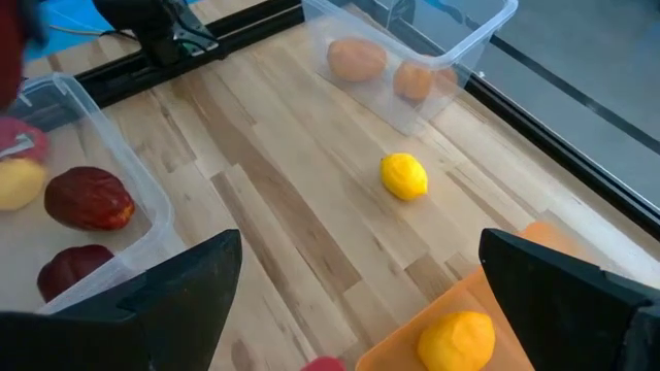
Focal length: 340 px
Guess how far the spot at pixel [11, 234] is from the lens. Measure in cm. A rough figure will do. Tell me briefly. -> I'd estimate 42 centimeters.
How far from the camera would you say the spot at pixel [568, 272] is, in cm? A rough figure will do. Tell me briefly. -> About 7 centimeters.
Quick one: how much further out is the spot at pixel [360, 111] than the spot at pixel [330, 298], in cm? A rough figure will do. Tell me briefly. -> It's 14 centimeters farther away.
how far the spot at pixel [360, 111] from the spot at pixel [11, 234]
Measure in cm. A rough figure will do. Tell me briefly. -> Roughly 49 centimeters in a straight line.
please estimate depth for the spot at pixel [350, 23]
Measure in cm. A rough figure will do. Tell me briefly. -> It's 40 centimeters away.
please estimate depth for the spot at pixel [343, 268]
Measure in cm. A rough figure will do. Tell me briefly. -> 39 centimeters.
